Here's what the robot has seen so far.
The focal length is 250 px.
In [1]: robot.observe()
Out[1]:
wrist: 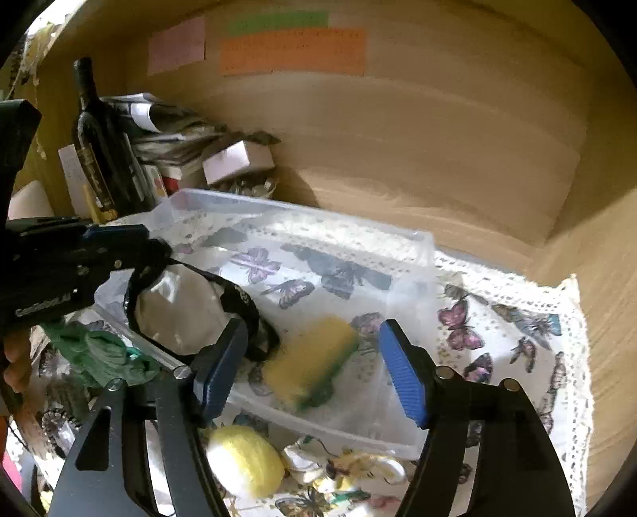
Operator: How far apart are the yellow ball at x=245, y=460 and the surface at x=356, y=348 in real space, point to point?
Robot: 122 mm
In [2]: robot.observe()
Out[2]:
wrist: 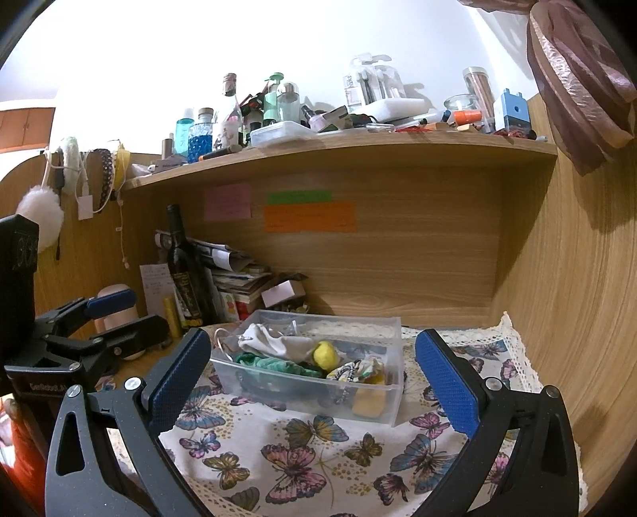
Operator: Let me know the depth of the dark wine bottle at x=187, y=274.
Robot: 424 mm
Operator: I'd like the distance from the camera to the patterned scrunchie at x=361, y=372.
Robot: 287 mm
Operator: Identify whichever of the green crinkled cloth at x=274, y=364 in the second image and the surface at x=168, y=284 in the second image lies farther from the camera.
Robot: the surface at x=168, y=284 in the second image
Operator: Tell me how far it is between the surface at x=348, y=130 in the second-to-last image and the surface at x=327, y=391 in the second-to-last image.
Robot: 289 mm
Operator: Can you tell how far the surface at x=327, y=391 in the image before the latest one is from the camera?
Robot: 162 mm
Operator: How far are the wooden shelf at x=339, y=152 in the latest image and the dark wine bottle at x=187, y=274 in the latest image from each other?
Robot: 344 mm
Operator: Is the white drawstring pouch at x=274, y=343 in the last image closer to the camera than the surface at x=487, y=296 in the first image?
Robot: no
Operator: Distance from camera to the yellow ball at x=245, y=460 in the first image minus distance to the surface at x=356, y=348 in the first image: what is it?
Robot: -97 mm
